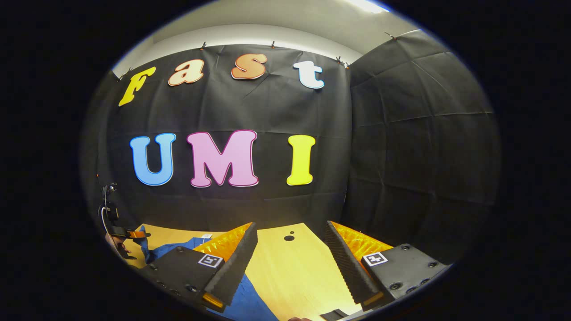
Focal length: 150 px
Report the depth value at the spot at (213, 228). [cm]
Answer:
It's about 65.7 centimetres away.
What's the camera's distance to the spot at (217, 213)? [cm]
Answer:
65.7 centimetres from the camera.
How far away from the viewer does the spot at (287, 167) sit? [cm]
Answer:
Somewhere near 76.8 centimetres.
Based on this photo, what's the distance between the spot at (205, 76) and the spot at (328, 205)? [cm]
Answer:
They're about 119.6 centimetres apart.
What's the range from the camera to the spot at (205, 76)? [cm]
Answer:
About 56.7 centimetres.
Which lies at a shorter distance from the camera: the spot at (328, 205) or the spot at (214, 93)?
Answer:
The spot at (214, 93), it seems.
